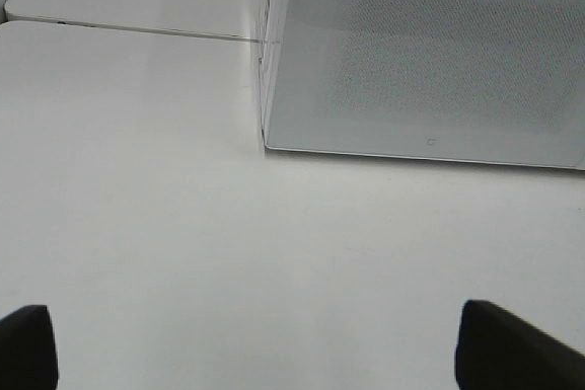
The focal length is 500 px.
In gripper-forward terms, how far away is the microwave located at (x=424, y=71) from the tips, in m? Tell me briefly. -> About 0.382 meters along the axis.
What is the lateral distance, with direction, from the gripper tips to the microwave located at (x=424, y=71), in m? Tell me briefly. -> Looks like 0.159 meters to the right.
